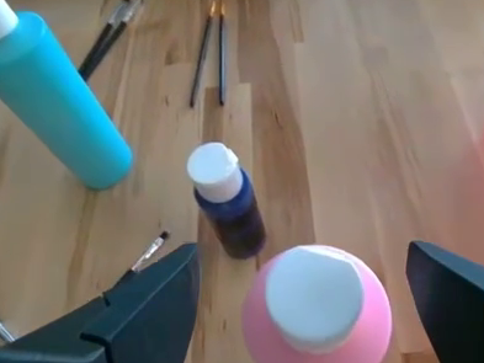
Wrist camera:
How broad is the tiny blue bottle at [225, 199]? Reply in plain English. 1.2 inches wide.
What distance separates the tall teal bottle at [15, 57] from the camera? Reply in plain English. I'd estimate 8.8 inches.
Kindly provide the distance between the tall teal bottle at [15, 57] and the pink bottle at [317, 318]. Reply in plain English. Just about 8.9 inches.
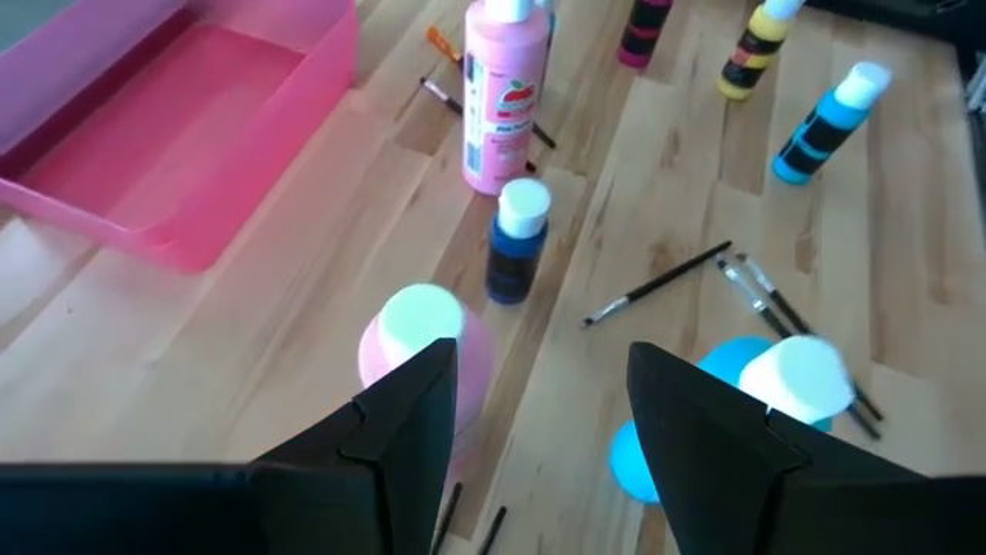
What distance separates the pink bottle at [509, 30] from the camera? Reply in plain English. I'd estimate 11.0 inches.
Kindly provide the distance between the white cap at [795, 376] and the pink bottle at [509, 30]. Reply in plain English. Just about 9.0 inches.
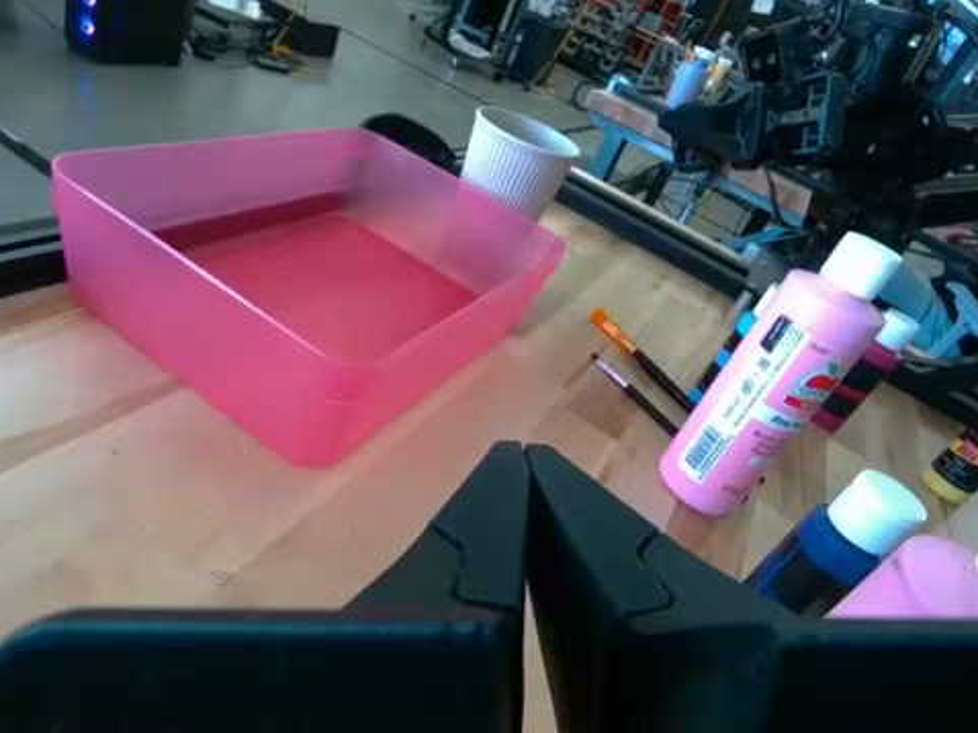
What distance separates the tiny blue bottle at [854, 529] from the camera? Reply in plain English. I'd estimate 10.0 inches.
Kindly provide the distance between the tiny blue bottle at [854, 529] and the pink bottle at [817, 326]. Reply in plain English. Just about 4.0 inches.
